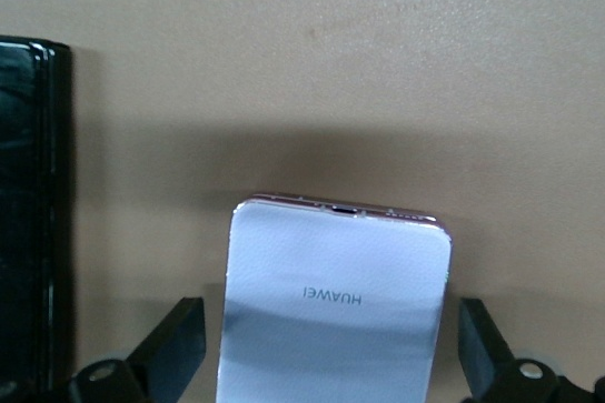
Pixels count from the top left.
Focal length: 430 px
**If the camera image were flipped horizontally, on which side of the white-lavender phone near 334,313 would the long black phone near 29,208 appear, left or right?**
right

**From which side of the photo should a sideways-moving cover start so that the long black phone near 29,208 stays visible longer than the white-lavender phone near 334,313, right or left?**
right

**Treating the picture as a map oriented with south at the top, which is further south: the white-lavender phone near 334,313 or the long black phone near 29,208?**
the long black phone

